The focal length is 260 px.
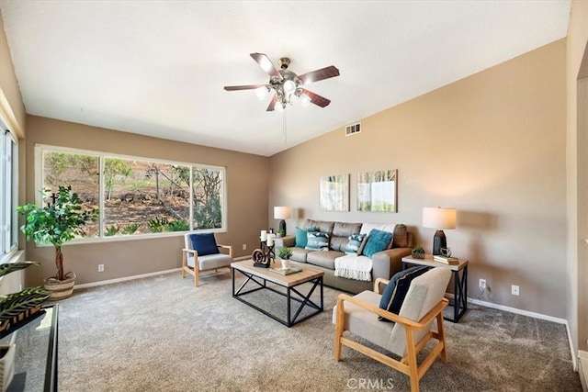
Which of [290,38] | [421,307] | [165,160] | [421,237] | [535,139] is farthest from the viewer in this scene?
[165,160]

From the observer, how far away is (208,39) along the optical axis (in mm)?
2512

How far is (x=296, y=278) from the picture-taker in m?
3.02

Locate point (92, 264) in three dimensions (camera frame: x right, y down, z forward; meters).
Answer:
(-3.23, 1.10, 4.15)

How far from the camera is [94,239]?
420 centimetres

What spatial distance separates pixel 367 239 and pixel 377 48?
265 cm

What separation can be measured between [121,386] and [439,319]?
8.40ft

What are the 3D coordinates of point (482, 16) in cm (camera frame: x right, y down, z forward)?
(178, -170, 244)

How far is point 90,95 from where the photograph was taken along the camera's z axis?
328 cm

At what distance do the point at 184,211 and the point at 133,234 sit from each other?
100cm

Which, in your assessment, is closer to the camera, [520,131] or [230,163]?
[520,131]

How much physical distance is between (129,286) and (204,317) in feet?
6.16

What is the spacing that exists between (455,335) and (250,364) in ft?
6.81

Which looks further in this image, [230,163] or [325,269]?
[230,163]

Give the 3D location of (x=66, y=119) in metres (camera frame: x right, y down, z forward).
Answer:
(-3.46, -1.16, 3.94)

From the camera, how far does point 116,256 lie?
4379 millimetres

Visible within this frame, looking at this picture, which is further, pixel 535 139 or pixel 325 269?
pixel 325 269

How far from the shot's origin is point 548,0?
2303mm

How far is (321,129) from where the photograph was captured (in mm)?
5211

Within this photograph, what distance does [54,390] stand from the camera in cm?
117

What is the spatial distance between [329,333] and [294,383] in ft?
2.62

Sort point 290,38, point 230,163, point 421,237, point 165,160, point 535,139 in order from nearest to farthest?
1. point 290,38
2. point 535,139
3. point 421,237
4. point 165,160
5. point 230,163

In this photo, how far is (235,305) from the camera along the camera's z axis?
134 inches
